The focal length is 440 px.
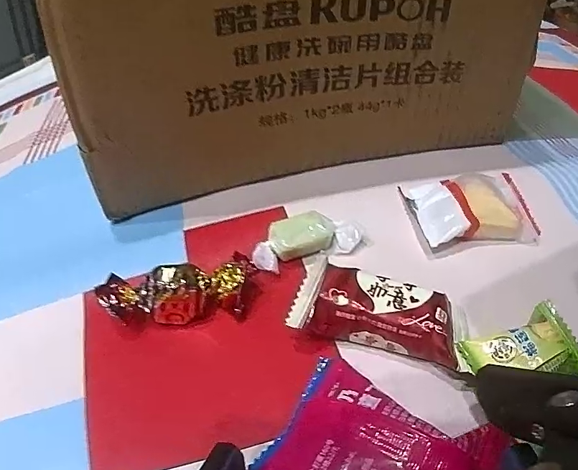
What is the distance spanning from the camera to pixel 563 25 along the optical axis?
170.6 centimetres

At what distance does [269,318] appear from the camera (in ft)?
0.530

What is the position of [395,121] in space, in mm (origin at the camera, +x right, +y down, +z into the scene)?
(52, -59, 216)

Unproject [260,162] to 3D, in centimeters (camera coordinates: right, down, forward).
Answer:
(-1.5, -3.5, 21.5)

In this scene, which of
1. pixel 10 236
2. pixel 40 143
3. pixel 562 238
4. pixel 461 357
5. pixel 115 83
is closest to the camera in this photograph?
pixel 461 357

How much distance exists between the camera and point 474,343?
0.136m

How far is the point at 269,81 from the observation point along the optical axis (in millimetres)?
185

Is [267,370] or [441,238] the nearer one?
[267,370]

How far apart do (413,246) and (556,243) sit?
0.237 ft

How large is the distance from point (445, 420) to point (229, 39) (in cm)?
16.3

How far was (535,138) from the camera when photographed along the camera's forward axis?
254 mm

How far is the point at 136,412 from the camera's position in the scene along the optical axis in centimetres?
13.7

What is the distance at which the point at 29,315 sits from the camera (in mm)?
175

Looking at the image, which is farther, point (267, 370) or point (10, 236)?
point (10, 236)

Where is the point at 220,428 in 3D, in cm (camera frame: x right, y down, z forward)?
(-2.4, 6.0, 13.1)

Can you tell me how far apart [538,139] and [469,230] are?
0.130 m

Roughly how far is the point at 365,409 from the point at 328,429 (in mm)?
11

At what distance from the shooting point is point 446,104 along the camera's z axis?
8.47 inches

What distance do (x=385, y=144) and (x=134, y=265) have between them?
137 mm

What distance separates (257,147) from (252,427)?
128 mm

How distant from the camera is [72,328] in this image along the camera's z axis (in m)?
0.166

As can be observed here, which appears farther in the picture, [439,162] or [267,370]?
[439,162]

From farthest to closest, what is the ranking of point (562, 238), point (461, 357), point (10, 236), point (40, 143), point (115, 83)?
point (40, 143) → point (10, 236) → point (562, 238) → point (115, 83) → point (461, 357)
